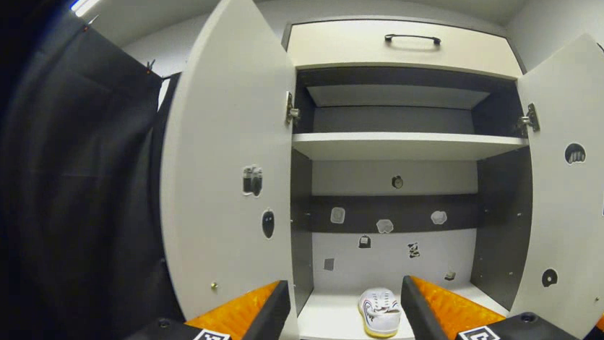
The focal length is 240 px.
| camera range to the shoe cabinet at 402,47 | 394 mm |
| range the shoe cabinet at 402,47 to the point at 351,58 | 116 mm |
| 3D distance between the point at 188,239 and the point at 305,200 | 457 mm |
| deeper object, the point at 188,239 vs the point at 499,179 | the point at 499,179 |
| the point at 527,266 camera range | 259 mm |
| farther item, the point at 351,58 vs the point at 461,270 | the point at 461,270 |
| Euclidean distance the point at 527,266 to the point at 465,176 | 370 mm |
